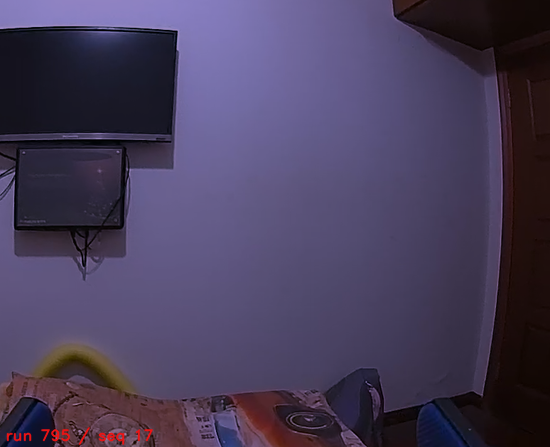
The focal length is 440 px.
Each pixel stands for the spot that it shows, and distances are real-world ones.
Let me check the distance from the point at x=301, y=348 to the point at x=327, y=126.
0.94 m
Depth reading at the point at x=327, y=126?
1.82 m
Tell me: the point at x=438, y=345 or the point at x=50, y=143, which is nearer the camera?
the point at x=50, y=143
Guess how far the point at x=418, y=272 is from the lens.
2.02 m
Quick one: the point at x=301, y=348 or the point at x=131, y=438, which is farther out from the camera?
the point at x=301, y=348
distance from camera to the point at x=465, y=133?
2.15 m
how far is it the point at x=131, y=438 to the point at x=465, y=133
2.13 m
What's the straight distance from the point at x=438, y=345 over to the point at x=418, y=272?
0.43 m
